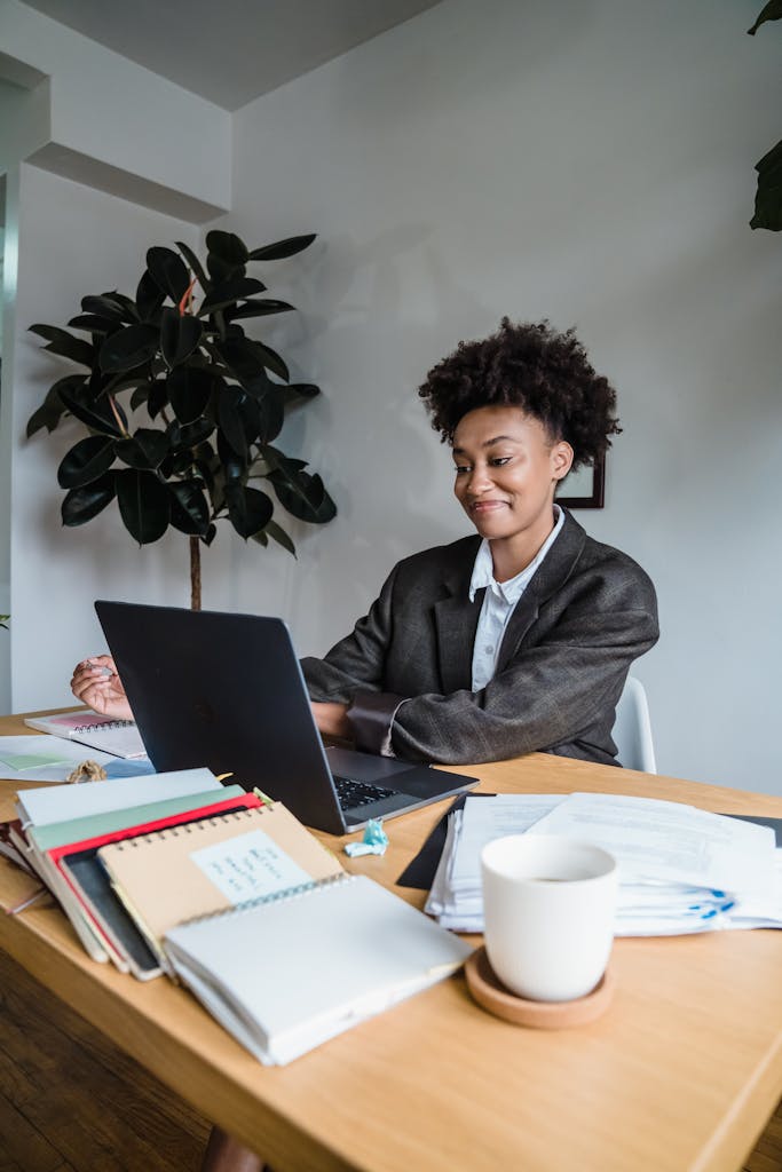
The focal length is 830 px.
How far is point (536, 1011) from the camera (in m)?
0.52
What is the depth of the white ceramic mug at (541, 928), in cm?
51.0
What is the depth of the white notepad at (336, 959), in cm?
55.1
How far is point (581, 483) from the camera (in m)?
2.36
